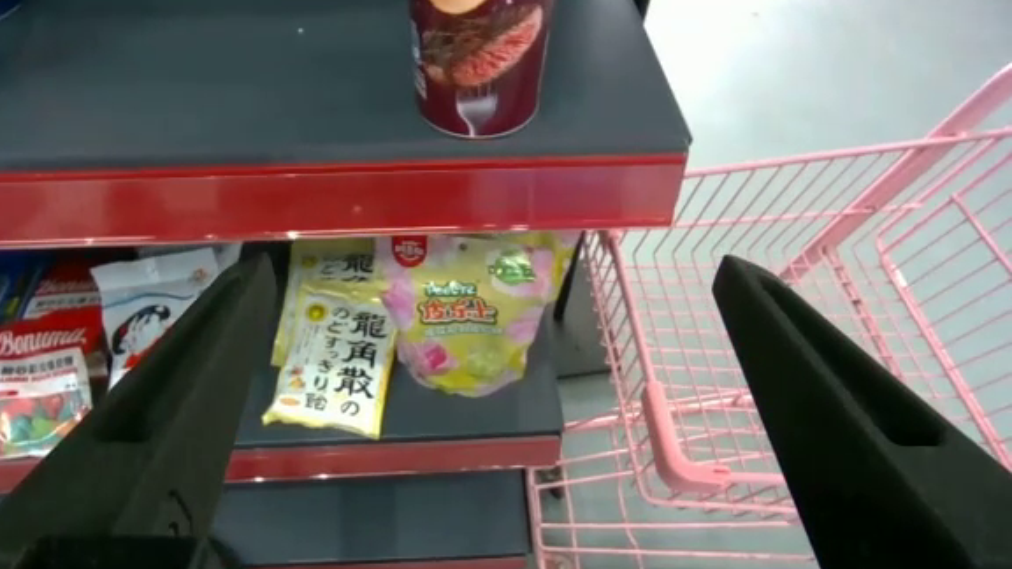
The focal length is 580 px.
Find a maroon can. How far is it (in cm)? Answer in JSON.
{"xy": [478, 14], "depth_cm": 23.8}
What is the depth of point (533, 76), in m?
0.28
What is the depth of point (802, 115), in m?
1.85
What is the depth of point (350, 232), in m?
0.30
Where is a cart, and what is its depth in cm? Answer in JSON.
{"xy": [673, 531], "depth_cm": 105.6}
